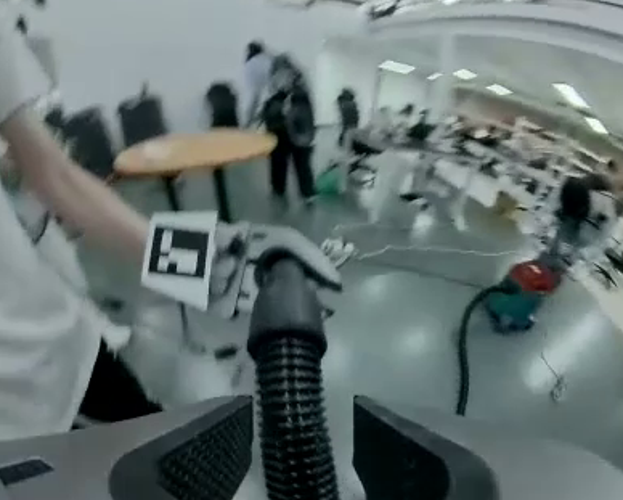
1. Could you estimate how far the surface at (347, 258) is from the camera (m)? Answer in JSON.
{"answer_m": 1.89}
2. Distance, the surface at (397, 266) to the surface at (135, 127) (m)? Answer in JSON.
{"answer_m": 3.57}
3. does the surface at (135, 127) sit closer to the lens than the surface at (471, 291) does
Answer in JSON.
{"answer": false}
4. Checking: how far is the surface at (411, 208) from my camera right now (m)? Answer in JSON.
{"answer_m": 2.26}
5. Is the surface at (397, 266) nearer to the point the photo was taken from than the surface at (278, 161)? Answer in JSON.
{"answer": true}
